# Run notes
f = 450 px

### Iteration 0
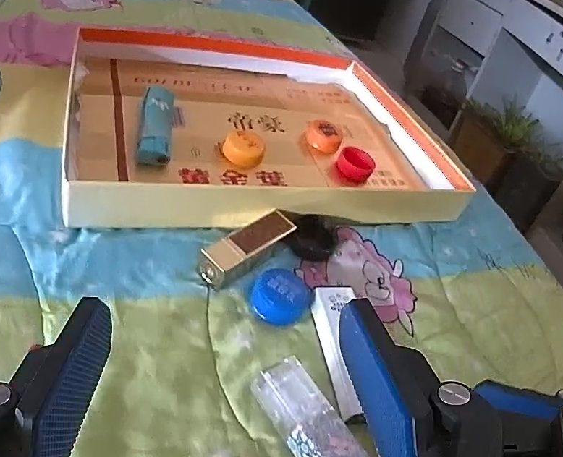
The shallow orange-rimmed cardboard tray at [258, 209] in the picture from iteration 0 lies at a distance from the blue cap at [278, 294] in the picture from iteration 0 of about 5.8 centimeters.
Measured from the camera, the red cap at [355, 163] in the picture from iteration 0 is 35.8 centimeters away.

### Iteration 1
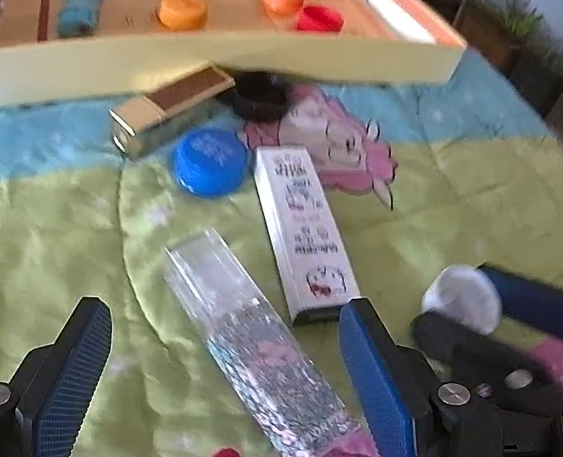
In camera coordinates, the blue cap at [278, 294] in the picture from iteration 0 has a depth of 22.6 centimeters.

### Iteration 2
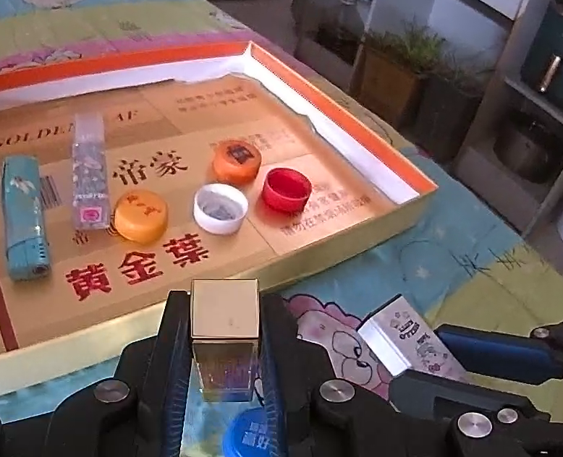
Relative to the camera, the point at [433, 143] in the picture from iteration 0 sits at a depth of 37.5 centimeters.
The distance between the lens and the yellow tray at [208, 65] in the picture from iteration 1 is 20.3 centimeters.
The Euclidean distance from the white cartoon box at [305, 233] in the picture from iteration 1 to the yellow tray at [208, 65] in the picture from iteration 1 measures 9.8 centimeters.
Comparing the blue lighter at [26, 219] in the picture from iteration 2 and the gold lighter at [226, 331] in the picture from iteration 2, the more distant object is the blue lighter.
